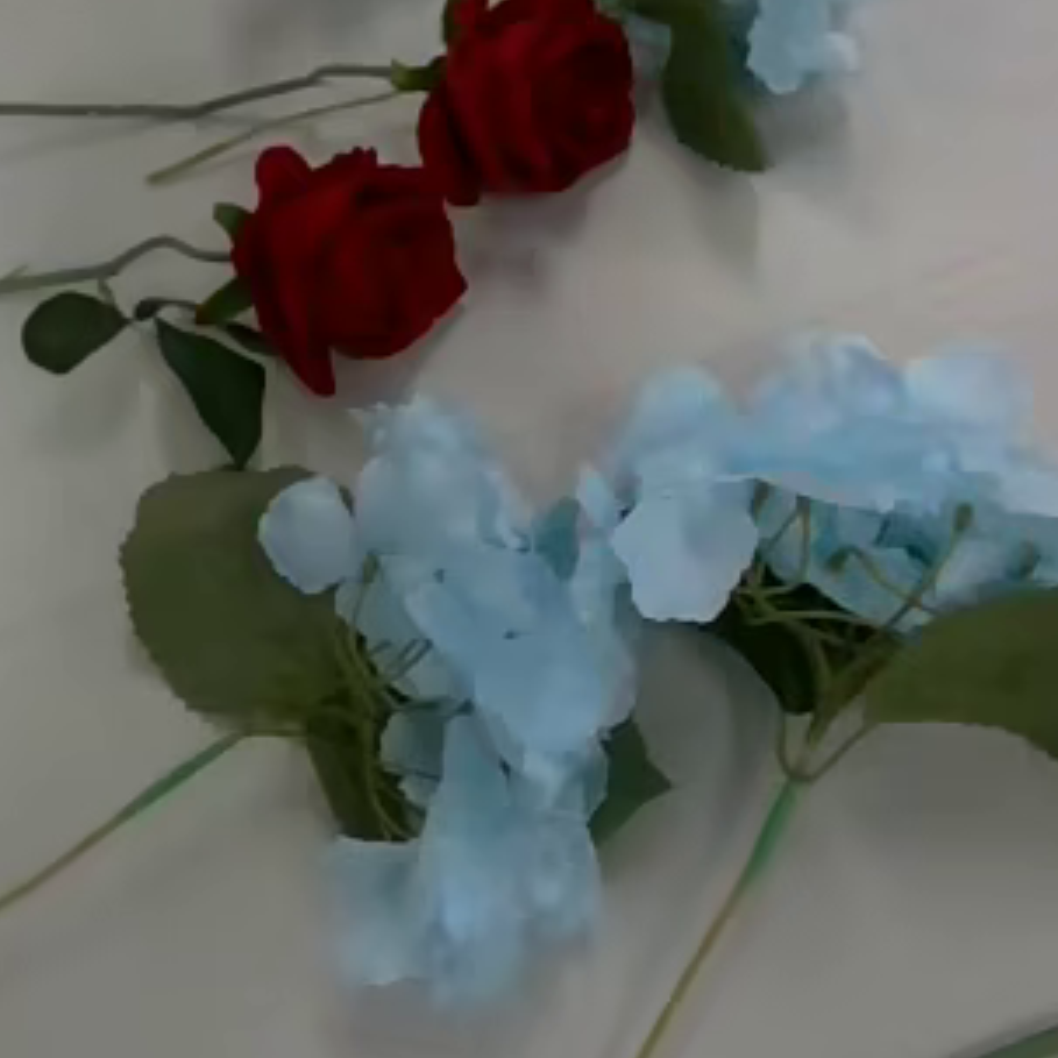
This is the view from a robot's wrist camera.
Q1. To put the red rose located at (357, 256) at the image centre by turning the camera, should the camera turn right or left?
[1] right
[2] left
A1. [2] left

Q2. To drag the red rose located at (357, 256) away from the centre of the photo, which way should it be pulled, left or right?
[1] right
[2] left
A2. [2] left

